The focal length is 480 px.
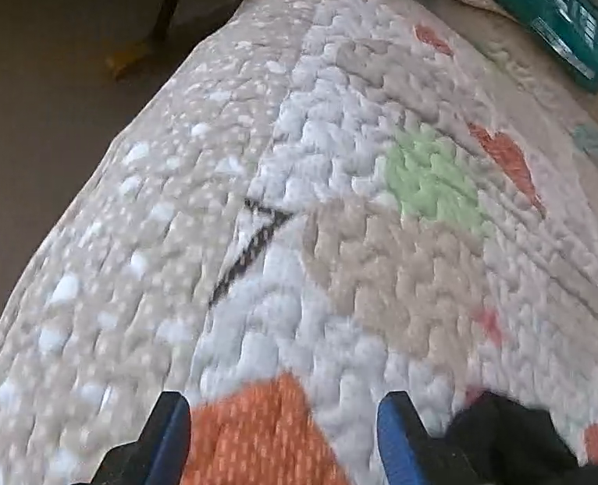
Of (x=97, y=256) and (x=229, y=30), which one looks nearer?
(x=97, y=256)

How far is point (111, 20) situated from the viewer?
26.02 inches

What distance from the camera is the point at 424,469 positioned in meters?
0.081

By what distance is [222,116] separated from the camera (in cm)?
26.0

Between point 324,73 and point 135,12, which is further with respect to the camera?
point 135,12

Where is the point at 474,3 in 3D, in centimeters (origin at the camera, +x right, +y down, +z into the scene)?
(19.0, -26.2, 45.1)

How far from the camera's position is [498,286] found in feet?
0.977

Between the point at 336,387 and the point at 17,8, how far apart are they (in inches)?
28.43

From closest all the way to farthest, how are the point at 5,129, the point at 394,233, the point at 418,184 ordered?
1. the point at 394,233
2. the point at 418,184
3. the point at 5,129

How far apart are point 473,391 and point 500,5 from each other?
43.1 centimetres

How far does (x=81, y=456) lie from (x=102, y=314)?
0.060 m

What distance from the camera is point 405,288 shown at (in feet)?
0.795

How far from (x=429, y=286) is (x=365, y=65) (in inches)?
6.43

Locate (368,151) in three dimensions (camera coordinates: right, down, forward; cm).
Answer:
(4.0, -5.3, 27.5)

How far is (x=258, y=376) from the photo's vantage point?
0.187m

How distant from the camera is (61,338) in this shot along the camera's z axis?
17.8 cm

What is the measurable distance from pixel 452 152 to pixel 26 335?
287 mm

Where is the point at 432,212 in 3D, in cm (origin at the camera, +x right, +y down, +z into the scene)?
(8.1, -1.9, 28.3)

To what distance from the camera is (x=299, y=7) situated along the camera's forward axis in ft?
1.109

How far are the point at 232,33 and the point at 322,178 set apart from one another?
152 mm

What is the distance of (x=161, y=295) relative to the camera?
194mm

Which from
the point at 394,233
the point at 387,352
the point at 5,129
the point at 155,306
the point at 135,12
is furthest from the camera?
the point at 135,12

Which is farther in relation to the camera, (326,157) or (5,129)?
(5,129)
